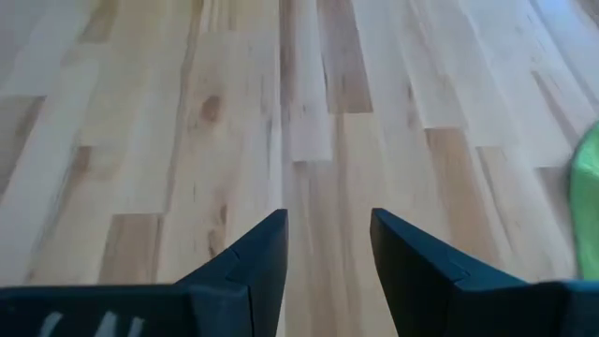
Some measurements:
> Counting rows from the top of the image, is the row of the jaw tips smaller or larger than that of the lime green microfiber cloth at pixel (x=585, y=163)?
The row number is larger for the jaw tips.
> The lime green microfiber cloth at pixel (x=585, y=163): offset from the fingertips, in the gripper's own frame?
Move the gripper 9.5 inches to the right, 1.3 inches down and 6.2 inches forward.
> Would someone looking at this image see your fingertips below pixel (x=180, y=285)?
Nope.
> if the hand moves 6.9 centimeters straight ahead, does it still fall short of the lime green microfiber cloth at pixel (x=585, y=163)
Yep
